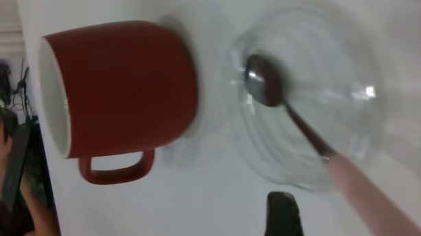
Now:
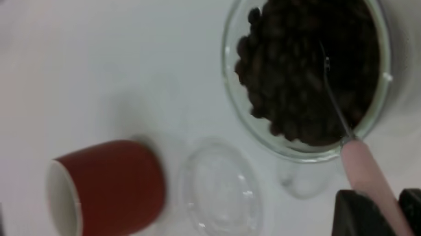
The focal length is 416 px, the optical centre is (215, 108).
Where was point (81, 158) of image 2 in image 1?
[77, 34]
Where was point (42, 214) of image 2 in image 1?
hidden
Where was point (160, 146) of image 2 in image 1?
[192, 25]
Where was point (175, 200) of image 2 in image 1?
[213, 102]
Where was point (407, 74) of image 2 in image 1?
out of view
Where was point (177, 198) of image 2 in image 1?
[215, 99]
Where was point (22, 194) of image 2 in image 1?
hidden
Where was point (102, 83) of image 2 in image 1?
out of view
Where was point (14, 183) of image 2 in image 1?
hidden
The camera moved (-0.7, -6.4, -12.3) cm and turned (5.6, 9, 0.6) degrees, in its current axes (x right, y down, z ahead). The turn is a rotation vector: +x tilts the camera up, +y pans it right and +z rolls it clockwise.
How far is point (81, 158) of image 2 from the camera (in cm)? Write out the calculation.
Match in image 1: (77, 34)
Lens distortion: small
Corrected for the turn = (77, 34) rotated by (-5.6, -9, -0.6) degrees = (2, 74)
Parallax in y = 74 - 158 = -84 px
Pixels from centre = 74 - 108 = -34 px
Depth = (focal length * move down - pixels from centre * move ahead) / parallax = (416 * (-6.4) - (-34) * (-12.3)) / (-84) = (-2662.4 - 418.2) / (-84) = -3080.6 / (-84) = 36.7 cm
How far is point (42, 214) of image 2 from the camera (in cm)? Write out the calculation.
Match in image 1: hidden, so can't triangulate
Depth by eye: about 67.3 cm
